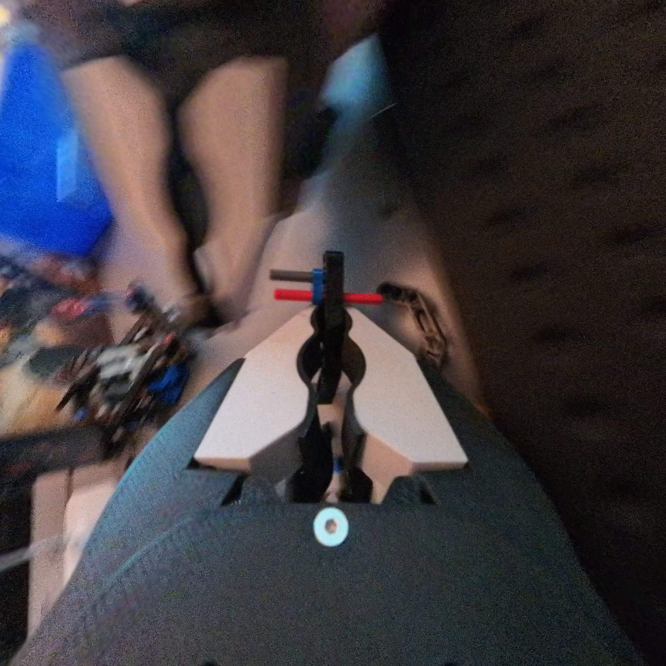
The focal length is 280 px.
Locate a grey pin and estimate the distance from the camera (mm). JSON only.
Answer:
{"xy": [288, 275], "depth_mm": 123}

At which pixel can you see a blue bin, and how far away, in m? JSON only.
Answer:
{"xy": [36, 162], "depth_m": 0.455}

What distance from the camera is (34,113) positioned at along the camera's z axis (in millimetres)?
398

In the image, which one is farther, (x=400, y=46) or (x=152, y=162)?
(x=400, y=46)

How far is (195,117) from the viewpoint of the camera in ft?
0.289

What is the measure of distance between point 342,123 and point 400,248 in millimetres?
93

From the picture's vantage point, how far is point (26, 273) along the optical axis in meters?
0.307

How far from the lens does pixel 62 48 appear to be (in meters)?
0.084

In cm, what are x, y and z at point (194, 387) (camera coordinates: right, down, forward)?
(-11.4, 4.5, 23.0)

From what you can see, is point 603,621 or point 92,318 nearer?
point 603,621

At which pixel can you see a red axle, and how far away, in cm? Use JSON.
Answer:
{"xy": [360, 297], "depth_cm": 12.3}

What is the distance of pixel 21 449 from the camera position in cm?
22.5

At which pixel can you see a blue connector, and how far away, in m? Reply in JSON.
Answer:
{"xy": [317, 284], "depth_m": 0.117}

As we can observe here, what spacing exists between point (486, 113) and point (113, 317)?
405 mm

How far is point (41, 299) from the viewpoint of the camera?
0.298m

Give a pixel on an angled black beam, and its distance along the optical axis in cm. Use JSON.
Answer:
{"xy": [414, 310], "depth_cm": 12.9}

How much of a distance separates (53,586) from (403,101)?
621mm

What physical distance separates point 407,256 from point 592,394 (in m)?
0.089

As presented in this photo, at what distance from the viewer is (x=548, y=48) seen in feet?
0.310

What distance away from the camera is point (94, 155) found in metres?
0.098

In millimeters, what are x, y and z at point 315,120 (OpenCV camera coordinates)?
(-5, -65, 85)
